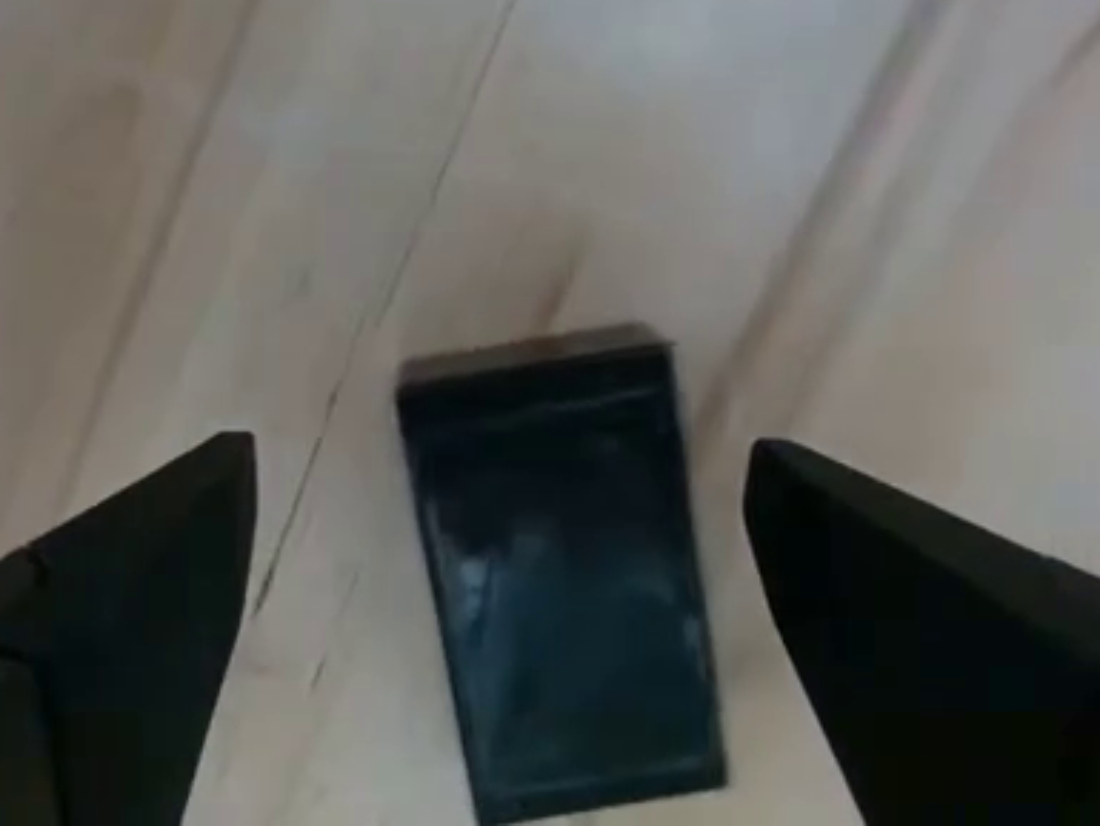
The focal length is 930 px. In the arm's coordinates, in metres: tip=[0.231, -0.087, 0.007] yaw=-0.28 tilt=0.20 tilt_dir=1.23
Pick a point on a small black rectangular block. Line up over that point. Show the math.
Small black rectangular block: pixel (558, 567)
Where the gripper would land: (502, 457)
Gap right in the picture ≈ 0.007 m
Gap up in the picture ≈ -0.015 m
Picture right, in the arm's axes = (cos(yaw), sin(yaw)) = (cos(-0.28), sin(-0.28)) = (0.961, -0.276)
Picture up, in the arm's axes = (-sin(yaw), cos(yaw)) = (0.276, 0.961)
Move = gap right · picture right + gap up · picture up = 0.007 · (0.961, -0.276) + (-0.015) · (0.276, 0.961) = (0.003, -0.016) m
New position = tip + move = (0.231, -0.087) + (0.003, -0.016) = (0.234, -0.103) m
Distance to move = √(0.003² + (-0.016)²) = 0.016 m
Lined up before moving (within 0.02 m)? 0.016 < 0.02, so yes
